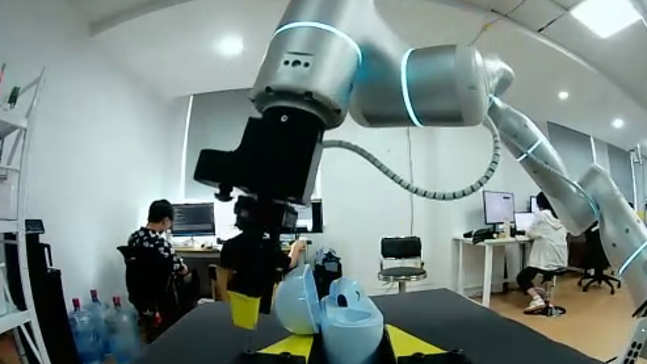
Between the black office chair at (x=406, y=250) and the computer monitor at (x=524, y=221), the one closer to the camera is the black office chair.
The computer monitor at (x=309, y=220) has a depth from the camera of 270.5 cm.
